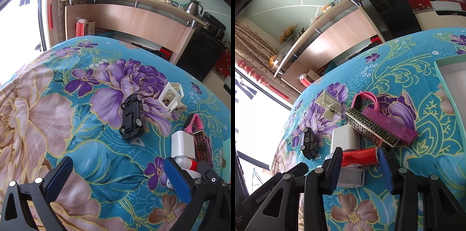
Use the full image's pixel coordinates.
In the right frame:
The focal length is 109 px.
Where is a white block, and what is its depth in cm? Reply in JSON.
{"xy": [345, 137], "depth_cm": 14.6}
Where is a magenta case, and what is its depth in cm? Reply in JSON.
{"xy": [388, 124], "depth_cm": 13.0}
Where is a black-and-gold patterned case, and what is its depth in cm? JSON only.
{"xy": [370, 127], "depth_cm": 12.7}
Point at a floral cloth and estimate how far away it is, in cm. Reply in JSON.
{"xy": [422, 53], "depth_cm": 15.8}
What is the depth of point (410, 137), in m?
0.11
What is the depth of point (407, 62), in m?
0.17
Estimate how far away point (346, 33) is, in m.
0.95
